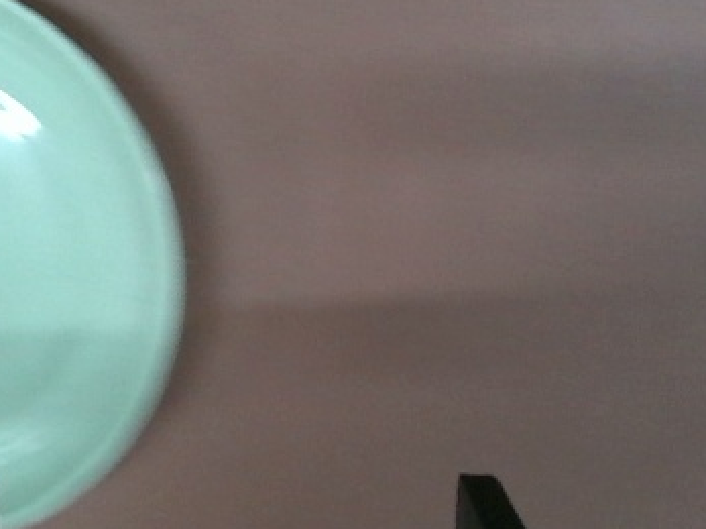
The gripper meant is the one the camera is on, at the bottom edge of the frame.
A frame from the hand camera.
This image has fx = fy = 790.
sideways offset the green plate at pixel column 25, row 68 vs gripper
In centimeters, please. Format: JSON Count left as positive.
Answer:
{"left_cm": 7.1}
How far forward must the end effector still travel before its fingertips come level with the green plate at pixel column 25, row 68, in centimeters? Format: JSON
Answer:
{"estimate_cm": 10.1}
